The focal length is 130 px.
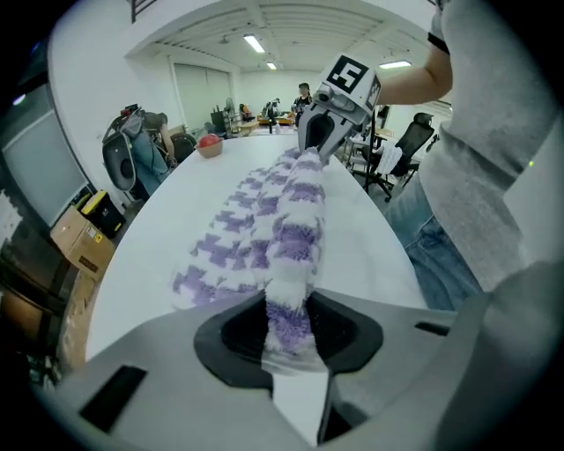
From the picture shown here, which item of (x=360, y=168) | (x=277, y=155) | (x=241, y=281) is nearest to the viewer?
(x=241, y=281)

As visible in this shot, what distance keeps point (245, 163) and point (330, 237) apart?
0.33m

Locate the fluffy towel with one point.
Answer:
[265, 221]

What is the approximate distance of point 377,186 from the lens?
5.974ft

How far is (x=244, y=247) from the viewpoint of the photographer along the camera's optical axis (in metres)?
0.18

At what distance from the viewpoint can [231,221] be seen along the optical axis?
0.716 feet

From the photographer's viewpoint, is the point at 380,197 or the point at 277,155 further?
the point at 380,197

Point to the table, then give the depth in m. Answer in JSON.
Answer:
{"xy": [370, 247], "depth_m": 0.193}

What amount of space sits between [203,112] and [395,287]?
205.00 inches

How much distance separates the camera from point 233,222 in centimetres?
21.7

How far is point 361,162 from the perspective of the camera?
2105mm

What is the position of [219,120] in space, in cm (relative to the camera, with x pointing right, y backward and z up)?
(-207.3, -341.0, 331.0)

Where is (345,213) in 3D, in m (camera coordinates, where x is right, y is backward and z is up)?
(0.118, -0.244, 0.018)

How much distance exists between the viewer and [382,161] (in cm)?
113.3

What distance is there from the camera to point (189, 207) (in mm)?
248

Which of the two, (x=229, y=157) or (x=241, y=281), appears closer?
(x=241, y=281)

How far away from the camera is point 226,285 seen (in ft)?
0.48

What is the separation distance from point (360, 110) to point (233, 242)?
0.962 ft

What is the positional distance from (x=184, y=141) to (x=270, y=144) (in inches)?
77.10
